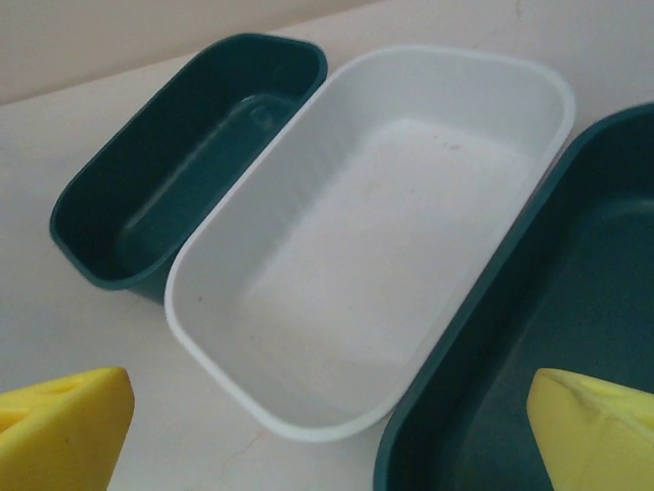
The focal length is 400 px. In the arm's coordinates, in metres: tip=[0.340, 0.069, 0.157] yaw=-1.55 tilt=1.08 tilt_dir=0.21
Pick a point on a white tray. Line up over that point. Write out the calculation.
White tray: at (314, 292)
Going straight down, the gripper lands at: (396, 435)
Error right in the image ≈ -0.060 m
Error up in the image ≈ 0.101 m
Image right, in the arm's axes = (cos(yaw), sin(yaw)) = (cos(-1.55), sin(-1.55)) = (0.021, -1.000)
Image up, in the arm's axes = (-sin(yaw), cos(yaw)) = (1.000, 0.021)
Move = error right * image right + error up * image up = -0.060 * (0.021, -1.000) + 0.101 * (1.000, 0.021) = (0.100, 0.062) m
Target = tip + move = (0.340, 0.069) + (0.100, 0.062) = (0.440, 0.131) m
Length of the move = sqrt(0.100^2 + 0.062^2) = 0.118 m
Already lined up (within 0.02 m)? 0.118 >= 0.02, so no
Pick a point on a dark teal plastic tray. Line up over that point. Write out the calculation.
Dark teal plastic tray: at (130, 209)
Going straight down, the gripper lands at: (396, 435)
Error right in the image ≈ -0.244 m
Error up in the image ≈ 0.210 m
Image right, in the arm's axes = (cos(yaw), sin(yaw)) = (cos(-1.55), sin(-1.55)) = (0.021, -1.000)
Image up, in the arm's axes = (-sin(yaw), cos(yaw)) = (1.000, 0.021)
Move = error right * image right + error up * image up = -0.244 * (0.021, -1.000) + 0.210 * (1.000, 0.021) = (0.205, 0.248) m
Target = tip + move = (0.340, 0.069) + (0.205, 0.248) = (0.545, 0.317) m
Length of the move = sqrt(0.205^2 + 0.248^2) = 0.322 m
Already lined up (within 0.02 m)? 0.322 >= 0.02, so no
